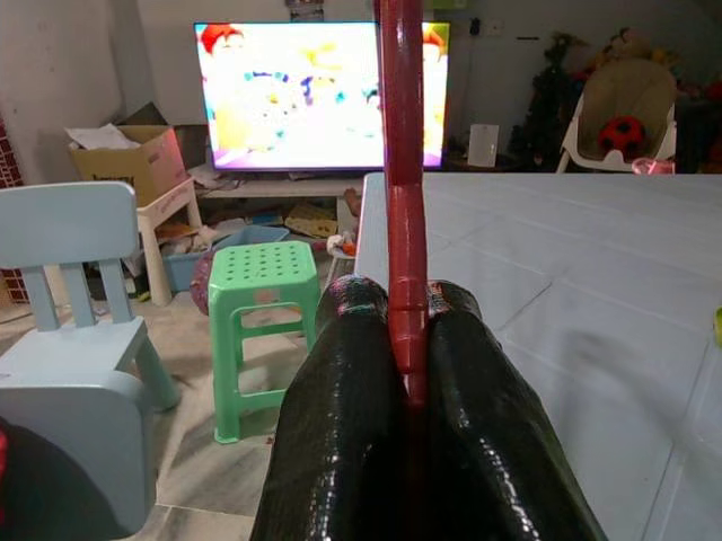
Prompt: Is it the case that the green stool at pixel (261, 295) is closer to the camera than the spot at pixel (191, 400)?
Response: yes

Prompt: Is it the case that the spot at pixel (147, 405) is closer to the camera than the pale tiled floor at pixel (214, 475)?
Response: yes

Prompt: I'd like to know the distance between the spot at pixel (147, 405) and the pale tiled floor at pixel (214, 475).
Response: 71.3 centimeters

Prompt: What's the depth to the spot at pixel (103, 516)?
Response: 45.7 centimeters

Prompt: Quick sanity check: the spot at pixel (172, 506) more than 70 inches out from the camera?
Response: no

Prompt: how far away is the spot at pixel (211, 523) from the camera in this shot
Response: 94.6 centimeters

